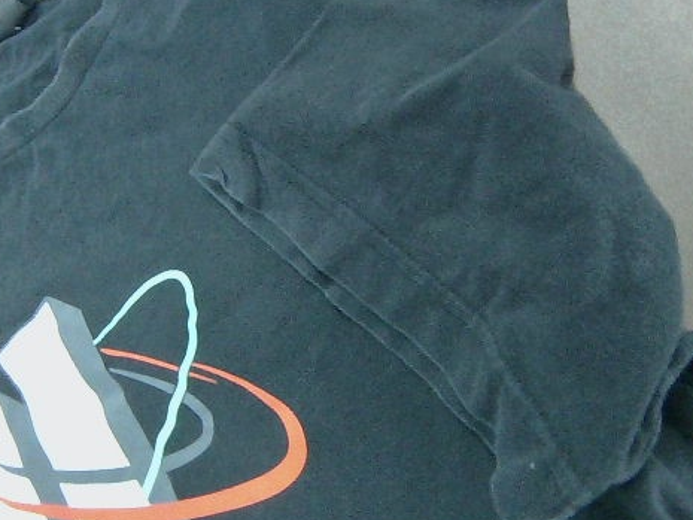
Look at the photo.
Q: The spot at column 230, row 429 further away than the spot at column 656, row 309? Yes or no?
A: yes
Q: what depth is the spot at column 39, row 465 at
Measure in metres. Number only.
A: 0.300
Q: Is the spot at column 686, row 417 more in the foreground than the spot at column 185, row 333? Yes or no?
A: yes
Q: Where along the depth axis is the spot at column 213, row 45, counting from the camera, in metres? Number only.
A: 0.293
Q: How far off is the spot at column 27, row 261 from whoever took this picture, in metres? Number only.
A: 0.321
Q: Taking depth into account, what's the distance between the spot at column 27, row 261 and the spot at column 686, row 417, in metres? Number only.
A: 0.277
